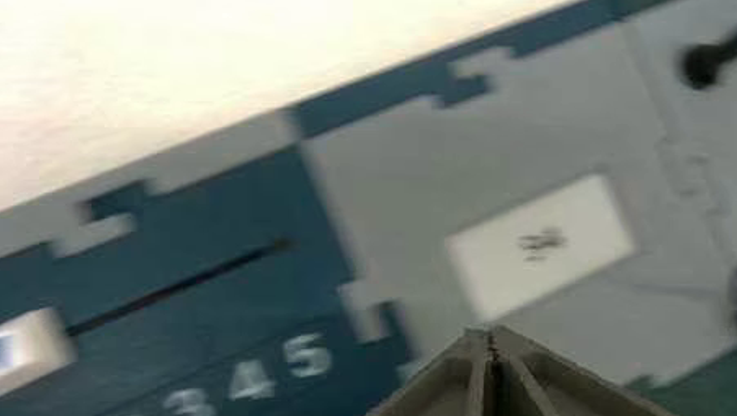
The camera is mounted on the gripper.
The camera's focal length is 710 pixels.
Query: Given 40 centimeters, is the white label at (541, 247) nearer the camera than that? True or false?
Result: True.
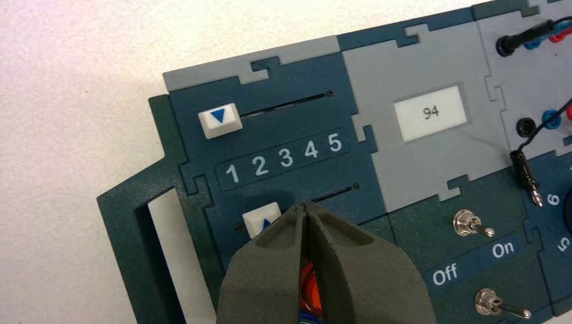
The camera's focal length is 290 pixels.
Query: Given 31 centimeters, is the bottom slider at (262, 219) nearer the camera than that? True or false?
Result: True.
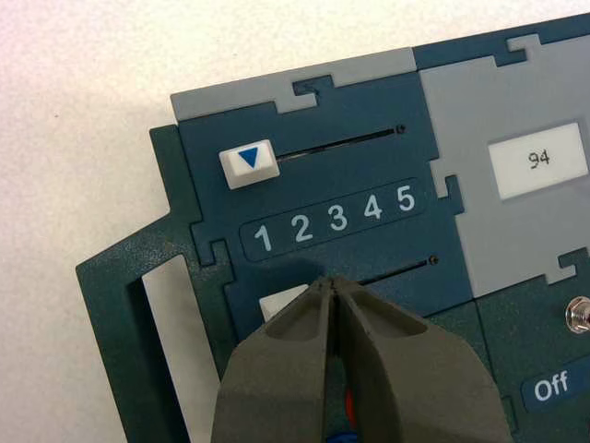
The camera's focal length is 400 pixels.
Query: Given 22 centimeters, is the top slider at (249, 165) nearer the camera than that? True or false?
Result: True.
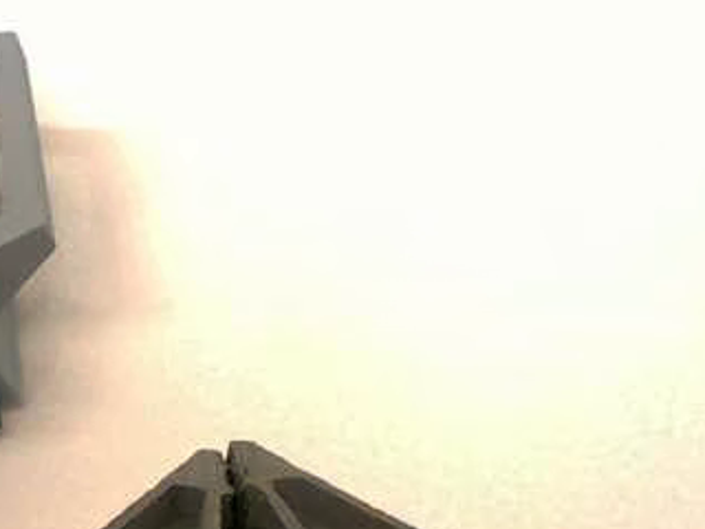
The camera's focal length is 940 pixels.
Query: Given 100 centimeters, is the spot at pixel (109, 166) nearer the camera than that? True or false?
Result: True.
